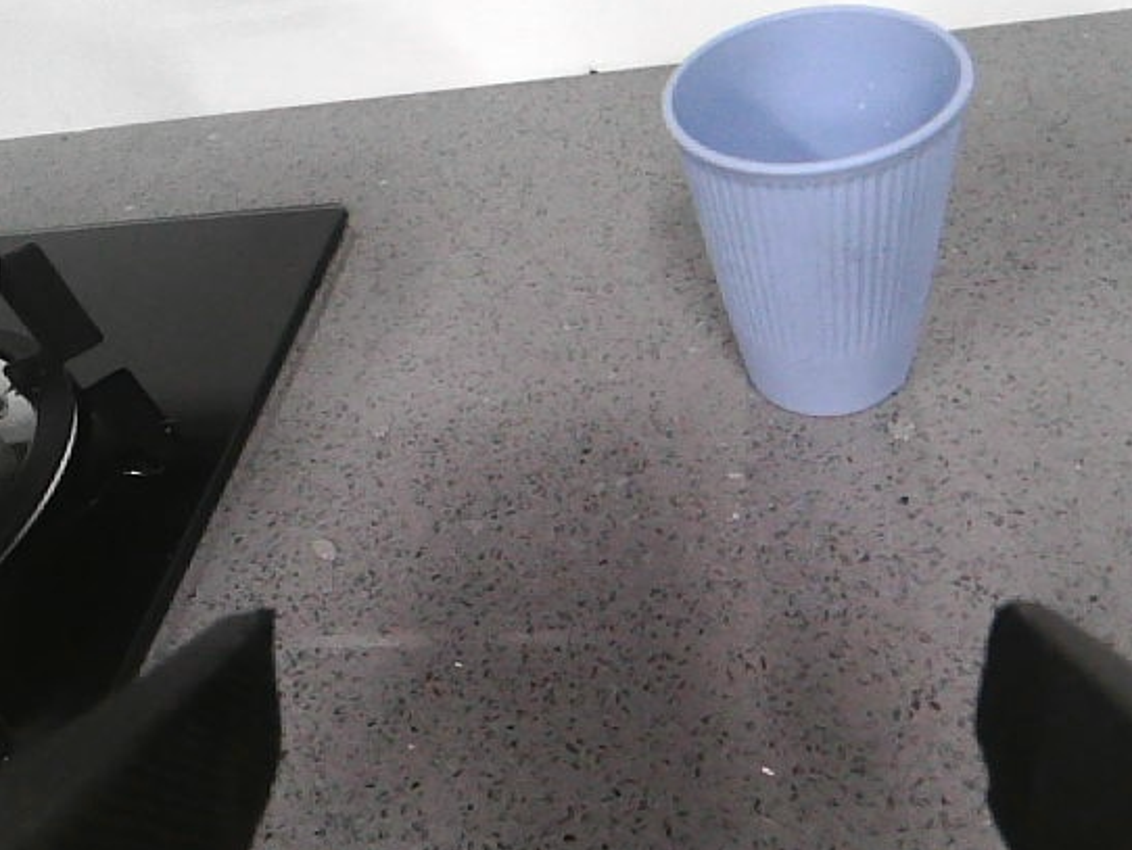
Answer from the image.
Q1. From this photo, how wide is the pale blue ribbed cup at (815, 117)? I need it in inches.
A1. I'd say 2.8 in.

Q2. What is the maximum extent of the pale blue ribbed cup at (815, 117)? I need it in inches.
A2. 4.6 in.

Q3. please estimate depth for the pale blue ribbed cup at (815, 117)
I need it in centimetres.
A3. That's 30.6 cm.

